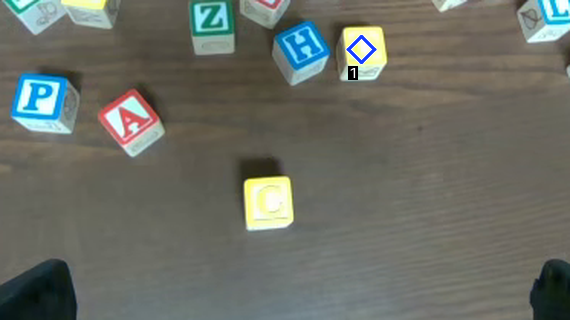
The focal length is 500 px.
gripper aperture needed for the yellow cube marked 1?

approx. 3.4 cm

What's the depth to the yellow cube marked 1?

approx. 35.6 cm

